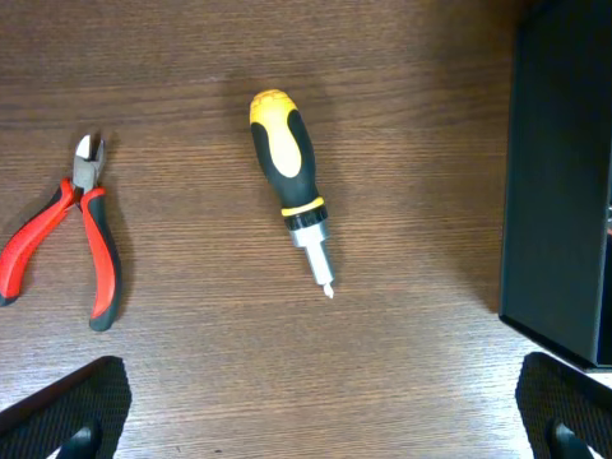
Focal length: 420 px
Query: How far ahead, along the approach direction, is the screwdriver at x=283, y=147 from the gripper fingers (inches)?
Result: roughly 5.5 in
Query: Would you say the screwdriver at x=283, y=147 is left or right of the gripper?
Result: left
